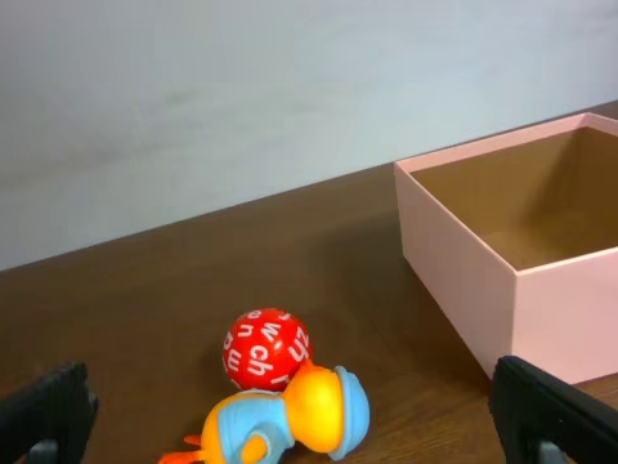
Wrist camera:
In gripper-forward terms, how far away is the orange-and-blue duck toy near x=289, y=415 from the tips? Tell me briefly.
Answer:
10.6cm along the approach axis.
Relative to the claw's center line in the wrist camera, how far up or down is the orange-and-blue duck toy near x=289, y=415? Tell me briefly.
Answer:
13.7cm down in the tool frame.
